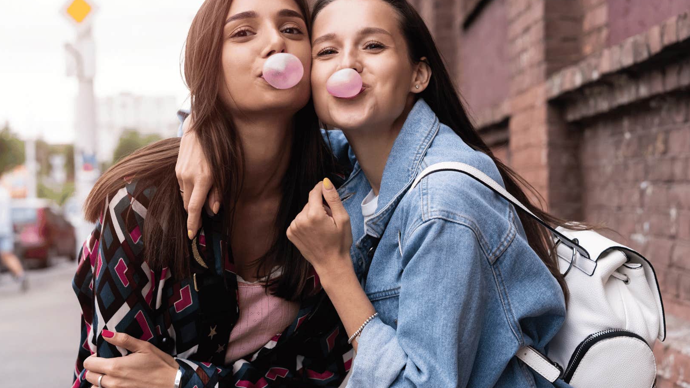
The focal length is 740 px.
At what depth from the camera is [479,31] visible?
24.0 ft

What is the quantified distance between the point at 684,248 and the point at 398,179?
1940 mm

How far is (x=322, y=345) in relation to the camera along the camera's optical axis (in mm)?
2255

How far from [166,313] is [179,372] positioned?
170 mm

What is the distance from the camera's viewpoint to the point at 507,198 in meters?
1.74

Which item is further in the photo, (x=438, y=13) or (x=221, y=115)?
(x=438, y=13)

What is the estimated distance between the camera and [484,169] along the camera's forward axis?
1774 mm

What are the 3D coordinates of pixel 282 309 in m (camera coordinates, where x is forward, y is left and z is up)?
(2.24, 0.19, -0.35)

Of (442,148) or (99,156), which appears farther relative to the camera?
(99,156)

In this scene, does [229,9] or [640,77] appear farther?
[640,77]

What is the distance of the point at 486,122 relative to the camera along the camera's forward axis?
628cm

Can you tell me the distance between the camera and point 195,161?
2.03 meters

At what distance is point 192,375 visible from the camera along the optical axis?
2077 millimetres

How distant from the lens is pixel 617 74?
3.66 meters

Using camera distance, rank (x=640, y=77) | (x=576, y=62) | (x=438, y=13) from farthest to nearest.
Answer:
(x=438, y=13) > (x=576, y=62) > (x=640, y=77)

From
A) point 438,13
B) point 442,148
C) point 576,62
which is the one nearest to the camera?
point 442,148

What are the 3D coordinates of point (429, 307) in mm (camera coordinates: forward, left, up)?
(1583, -180, -241)

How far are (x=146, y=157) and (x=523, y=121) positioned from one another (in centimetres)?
341

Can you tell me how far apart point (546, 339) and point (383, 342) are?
1.35 feet

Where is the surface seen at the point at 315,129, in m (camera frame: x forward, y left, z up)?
(2.42, 0.10, 0.21)

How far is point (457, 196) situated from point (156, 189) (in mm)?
903

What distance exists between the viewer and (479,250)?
1.62 meters

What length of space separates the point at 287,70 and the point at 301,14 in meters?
0.28
